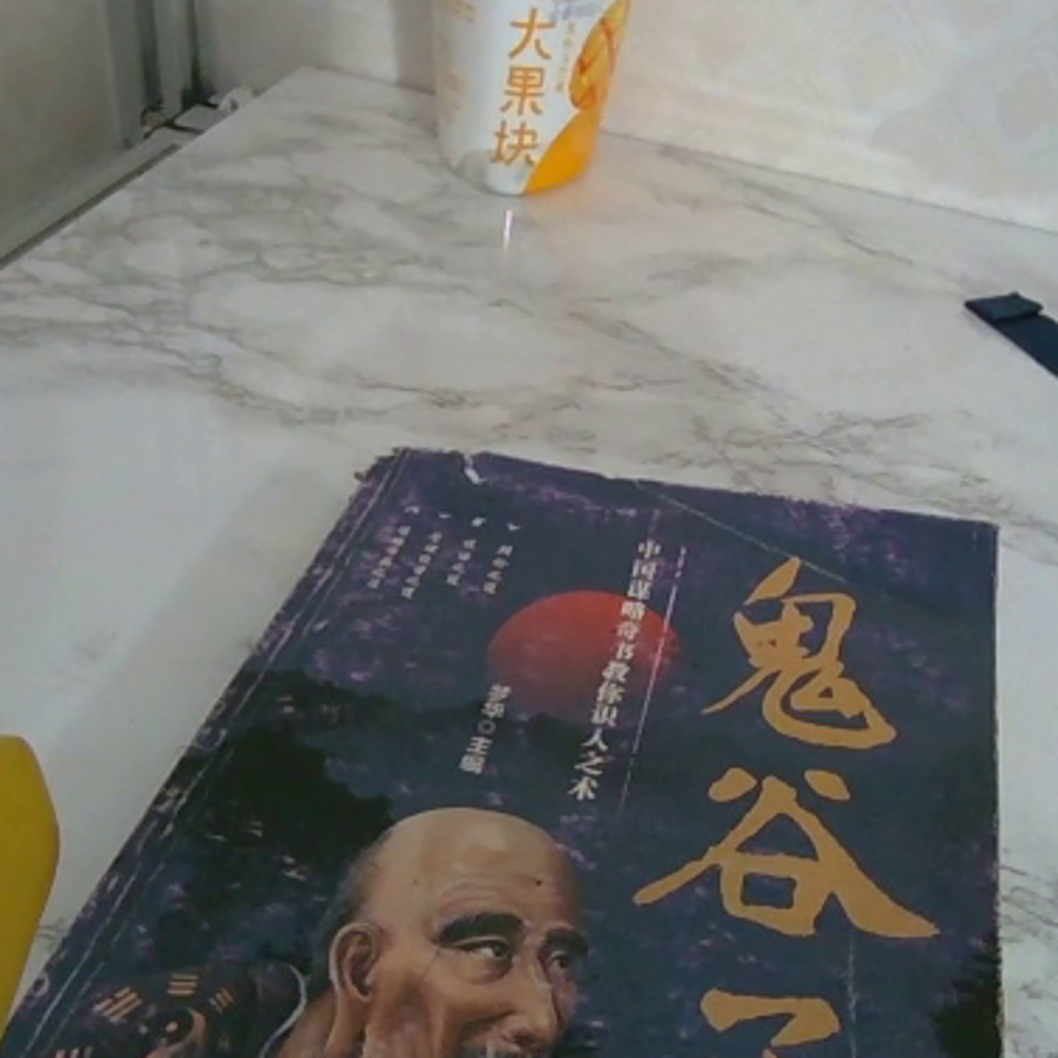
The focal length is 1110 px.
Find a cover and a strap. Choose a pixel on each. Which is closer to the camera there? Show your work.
Cover: at (581, 817), depth: about 19.9 cm
Strap: at (1011, 316), depth: about 39.9 cm
Compare the depths: 19.9 < 39.9
Closer: cover
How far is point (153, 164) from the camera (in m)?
0.443
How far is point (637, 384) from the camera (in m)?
0.338
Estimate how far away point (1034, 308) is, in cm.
40.3
